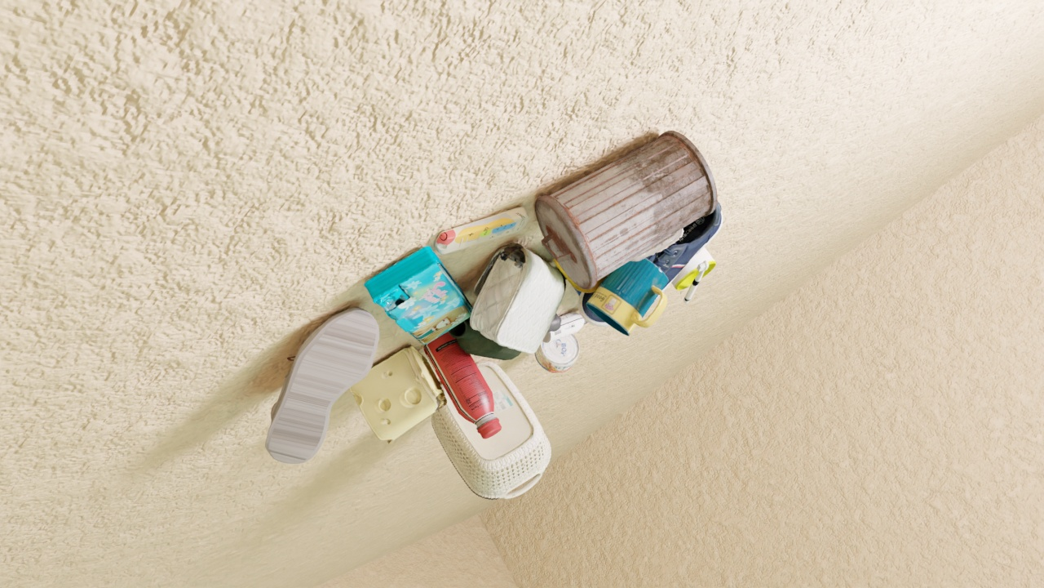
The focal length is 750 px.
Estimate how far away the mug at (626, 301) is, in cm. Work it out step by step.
Edges: (659, 268), (607, 324)
Actual size across the view ≈ 11.5 cm
Size in the image = √((659 - 607)² + (324 - 268)²) = 76 px
Distance = focal length × actual size / size in the image = 750 × 11.5 / 76 = 113.5 cm
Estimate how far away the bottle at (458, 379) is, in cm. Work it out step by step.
Edges: (437, 338), (492, 436)
Actual size across the view ≈ 17.7 cm
Size in the image = √((492 - 437)² + (436 - 338)²) = 112 px
Distance = focal length × actual size / size in the image = 750 × 17.7 / 112 = 118.5 cm
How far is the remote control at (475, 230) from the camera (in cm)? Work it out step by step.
Edges: (434, 246), (527, 216)
Actual size across the view ≈ 12.0 cm
Size in the image = √((527 - 434)² + (246 - 216)²) = 98 px
Distance = focal length × actual size / size in the image = 750 × 12.0 / 98 = 91.8 cm
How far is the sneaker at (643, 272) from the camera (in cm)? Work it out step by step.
Edges: (581, 306), (722, 216)
Actual size across the view ≈ 27.2 cm
Size in the image = √((722 - 581)² + (306 - 216)²) = 167 px
Distance = focal length × actual size / size in the image = 750 × 27.2 / 167 = 122.2 cm
